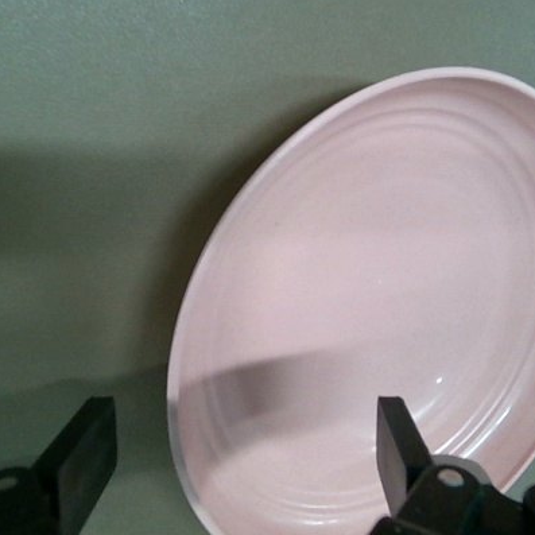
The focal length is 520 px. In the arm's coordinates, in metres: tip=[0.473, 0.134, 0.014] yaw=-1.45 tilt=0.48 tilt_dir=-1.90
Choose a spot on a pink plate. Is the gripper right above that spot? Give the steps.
Pink plate: pixel (414, 251)
Going straight down, the gripper lands at: (225, 382)
Offset right in the image ≈ 0.083 m
Offset up in the image ≈ 0.033 m
Image right, in the arm's axes = (cos(yaw), sin(yaw)) = (cos(-1.45), sin(-1.45)) = (0.121, -0.993)
Image up, in the arm's axes = (-sin(yaw), cos(yaw)) = (0.993, 0.121)
Move = offset right * image right + offset up * image up = 0.083 * (0.121, -0.993) + 0.033 * (0.993, 0.121) = (0.043, -0.078) m
New position = tip + move = (0.473, 0.134) + (0.043, -0.078) = (0.516, 0.056) m
Distance to move = sqrt(0.043^2 + (-0.078)^2) = 0.089 m
Lined up (within 0.02 m)? 0.089 >= 0.02, so no
